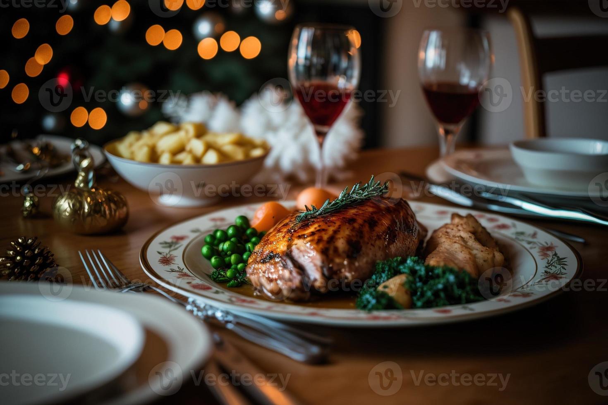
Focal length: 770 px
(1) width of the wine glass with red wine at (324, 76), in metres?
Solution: About 0.074 m.
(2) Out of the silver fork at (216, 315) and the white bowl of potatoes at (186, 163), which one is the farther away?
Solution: The white bowl of potatoes sits farther back.
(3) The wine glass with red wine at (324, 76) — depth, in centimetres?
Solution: Maybe 83.0 cm.
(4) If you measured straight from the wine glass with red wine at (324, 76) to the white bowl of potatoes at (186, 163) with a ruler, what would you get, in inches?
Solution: Estimated: 6.9 in.
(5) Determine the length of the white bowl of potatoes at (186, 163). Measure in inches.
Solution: 6.7 in, roughly.
